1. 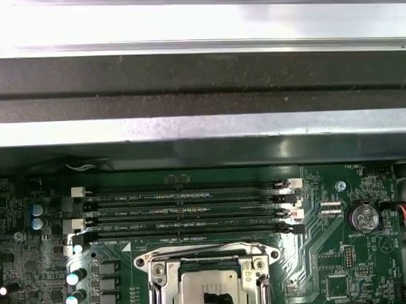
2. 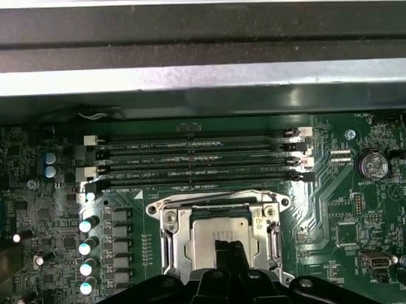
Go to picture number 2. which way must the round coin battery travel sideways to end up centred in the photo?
left
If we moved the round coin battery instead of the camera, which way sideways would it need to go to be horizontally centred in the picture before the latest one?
left
